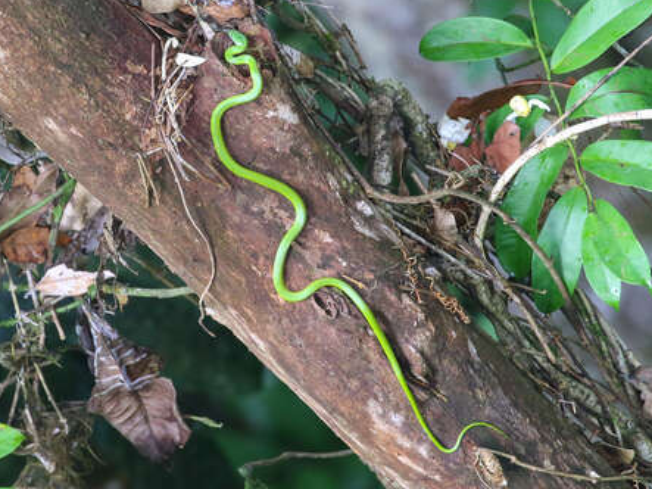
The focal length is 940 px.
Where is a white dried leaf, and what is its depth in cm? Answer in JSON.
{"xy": [68, 282], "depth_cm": 91.8}
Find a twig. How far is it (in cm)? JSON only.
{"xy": [484, 208], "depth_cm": 84.6}
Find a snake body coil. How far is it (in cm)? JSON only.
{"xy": [299, 226], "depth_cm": 76.7}
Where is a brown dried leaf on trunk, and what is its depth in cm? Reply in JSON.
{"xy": [133, 392], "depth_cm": 93.8}
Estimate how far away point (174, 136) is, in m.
0.759
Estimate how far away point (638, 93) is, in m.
0.816
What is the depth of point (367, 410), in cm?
77.5
